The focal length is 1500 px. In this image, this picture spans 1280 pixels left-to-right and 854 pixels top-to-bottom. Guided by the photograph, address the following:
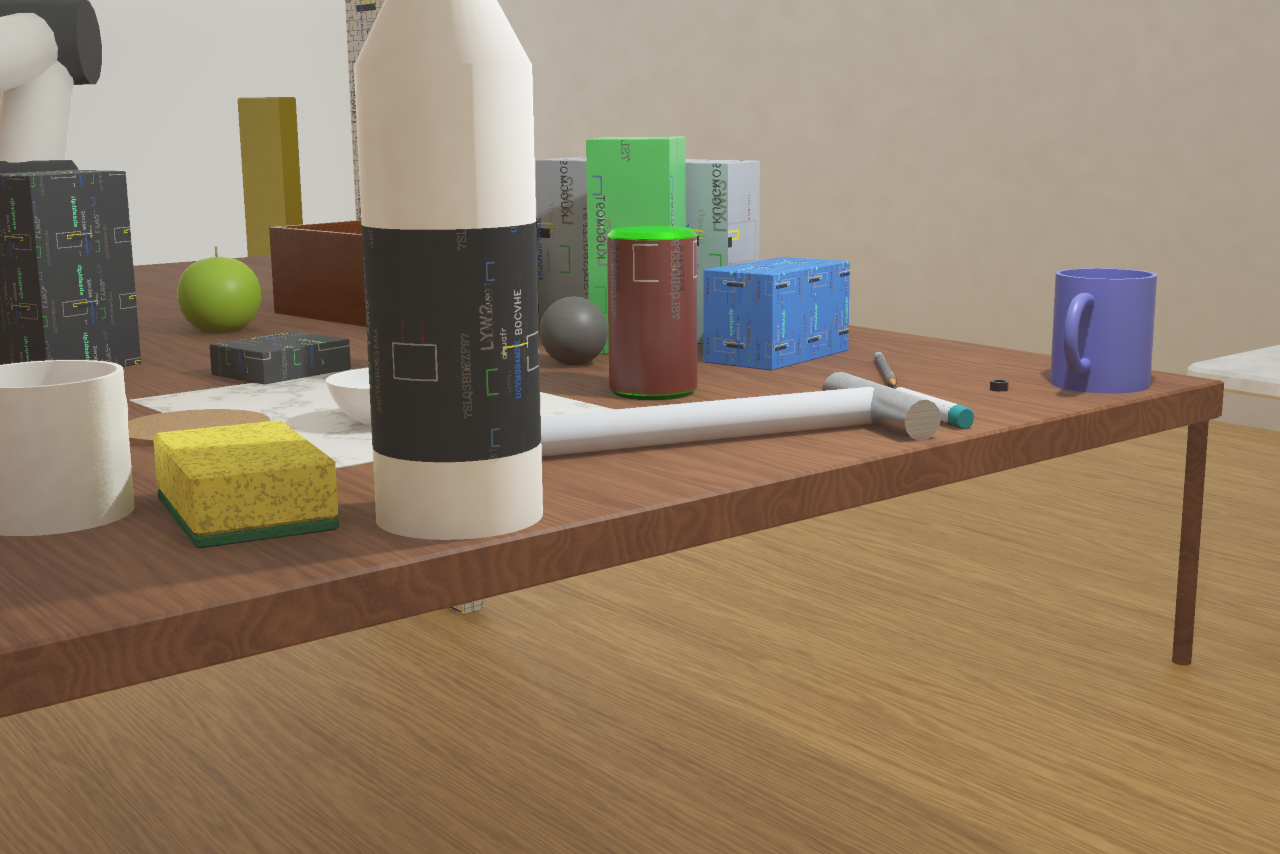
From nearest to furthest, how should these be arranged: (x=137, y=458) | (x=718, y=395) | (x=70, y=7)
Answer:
(x=137, y=458)
(x=718, y=395)
(x=70, y=7)

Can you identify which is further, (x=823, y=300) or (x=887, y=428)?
(x=823, y=300)

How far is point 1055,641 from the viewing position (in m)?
2.396

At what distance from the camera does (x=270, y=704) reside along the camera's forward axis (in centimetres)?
217.6

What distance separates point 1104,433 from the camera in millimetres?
1067

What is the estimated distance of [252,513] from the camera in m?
0.752

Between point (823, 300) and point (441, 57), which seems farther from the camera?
point (823, 300)

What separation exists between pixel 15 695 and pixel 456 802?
4.268 ft

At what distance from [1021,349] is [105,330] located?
11.760ft

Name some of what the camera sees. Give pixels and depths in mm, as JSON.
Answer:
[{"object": "box", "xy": [280, 357], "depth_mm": 1181}, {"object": "can", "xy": [652, 312], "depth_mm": 1083}]

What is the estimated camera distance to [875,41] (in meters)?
4.727

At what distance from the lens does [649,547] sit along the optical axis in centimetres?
81.7

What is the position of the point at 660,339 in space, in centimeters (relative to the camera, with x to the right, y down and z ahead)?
(1.5, -6.3, 108.7)

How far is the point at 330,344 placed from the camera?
1.217 metres

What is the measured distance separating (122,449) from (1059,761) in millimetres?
1488

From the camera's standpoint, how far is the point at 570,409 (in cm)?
106.8

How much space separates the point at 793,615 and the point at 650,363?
4.935ft

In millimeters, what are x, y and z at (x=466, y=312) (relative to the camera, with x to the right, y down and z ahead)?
(-84, -56, 732)
